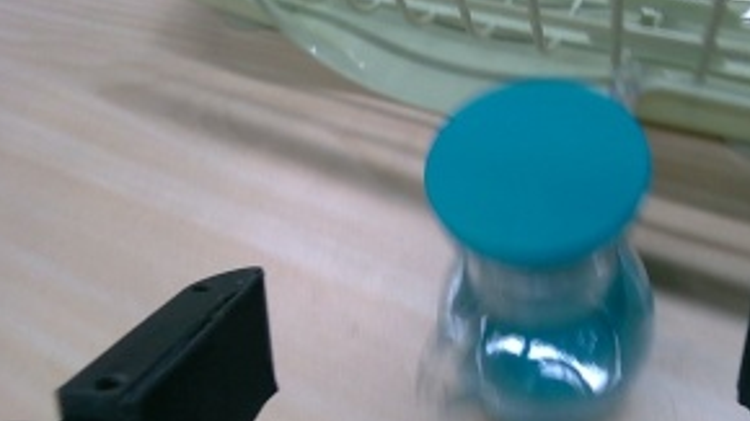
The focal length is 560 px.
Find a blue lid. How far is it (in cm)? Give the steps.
Pixel: (541, 166)
Opposite edges: (425, 173), (650, 173)
Apparent size = 650 − 425 = 225 px
Physical size ≈ 4.2 cm
Distance from the camera = focal length × physical size ÷ apparent size = 560 × 4.2 ÷ 225 = 10.5 cm
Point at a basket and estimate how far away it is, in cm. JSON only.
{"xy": [715, 11], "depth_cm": 16.6}
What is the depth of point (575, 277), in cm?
10.7
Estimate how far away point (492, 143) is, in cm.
11.1
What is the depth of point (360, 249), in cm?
24.4
